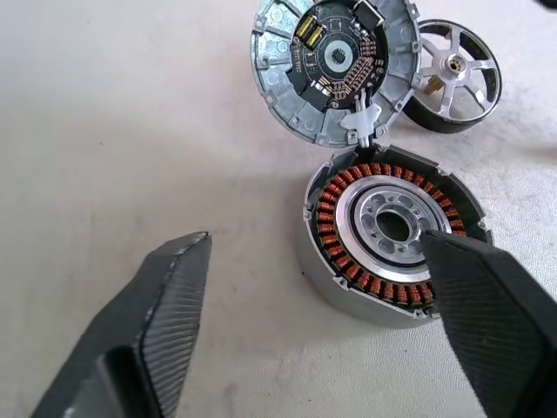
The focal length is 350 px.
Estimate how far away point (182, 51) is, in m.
0.242
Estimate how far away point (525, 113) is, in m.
0.258
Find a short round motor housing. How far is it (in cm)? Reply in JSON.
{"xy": [374, 198], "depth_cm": 16.9}
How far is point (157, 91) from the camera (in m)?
0.218
